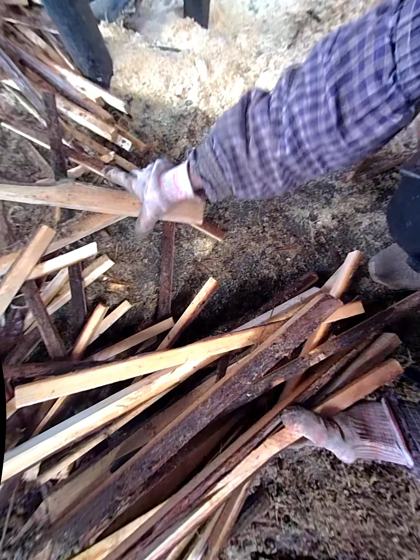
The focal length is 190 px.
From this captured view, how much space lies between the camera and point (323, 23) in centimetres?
49.4

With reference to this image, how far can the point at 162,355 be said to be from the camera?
0.268 m

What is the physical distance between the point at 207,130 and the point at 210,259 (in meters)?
0.311

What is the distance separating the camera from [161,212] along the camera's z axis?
0.326 m

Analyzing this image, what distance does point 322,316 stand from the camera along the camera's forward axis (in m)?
0.239

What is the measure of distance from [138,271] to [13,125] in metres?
0.324

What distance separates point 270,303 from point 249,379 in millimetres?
149

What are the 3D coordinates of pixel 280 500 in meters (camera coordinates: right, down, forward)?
(0.109, 0.341, 0.294)

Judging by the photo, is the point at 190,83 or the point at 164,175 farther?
the point at 190,83

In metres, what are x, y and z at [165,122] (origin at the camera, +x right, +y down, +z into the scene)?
(-0.104, -0.367, 0.443)

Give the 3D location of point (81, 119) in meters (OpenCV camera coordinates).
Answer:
(-0.256, -0.317, 0.378)

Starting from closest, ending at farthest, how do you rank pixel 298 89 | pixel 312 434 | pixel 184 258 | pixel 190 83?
pixel 298 89 → pixel 312 434 → pixel 184 258 → pixel 190 83

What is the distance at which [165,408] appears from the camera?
0.916ft

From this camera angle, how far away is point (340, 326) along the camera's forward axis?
0.309m

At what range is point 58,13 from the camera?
1.054 feet

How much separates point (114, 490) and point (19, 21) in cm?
89.4

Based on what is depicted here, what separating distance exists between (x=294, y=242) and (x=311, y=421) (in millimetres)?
296

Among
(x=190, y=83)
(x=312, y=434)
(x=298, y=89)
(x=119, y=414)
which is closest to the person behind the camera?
(x=298, y=89)

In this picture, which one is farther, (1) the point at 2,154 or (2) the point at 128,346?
(1) the point at 2,154

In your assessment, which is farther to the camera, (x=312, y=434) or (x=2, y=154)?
(x=2, y=154)

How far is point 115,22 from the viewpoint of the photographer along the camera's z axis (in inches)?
17.36

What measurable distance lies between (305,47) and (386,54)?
574mm

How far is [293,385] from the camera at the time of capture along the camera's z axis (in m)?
0.272
